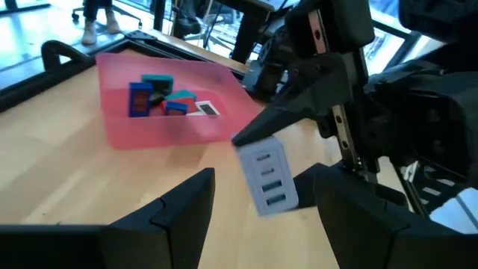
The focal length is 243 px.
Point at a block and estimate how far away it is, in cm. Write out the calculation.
Location: (266, 178)
Edge pixels: (257, 142), (279, 212)
Size in the image = sqrt((279 - 257)^2 + (212 - 142)^2) = 73 px
True size: about 4.6 cm
Depth = focal length * true size / size in the image = 243 * 4.6 / 73 = 15.3 cm
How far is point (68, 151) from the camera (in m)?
0.332
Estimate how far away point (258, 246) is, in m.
0.314
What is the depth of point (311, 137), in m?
0.554
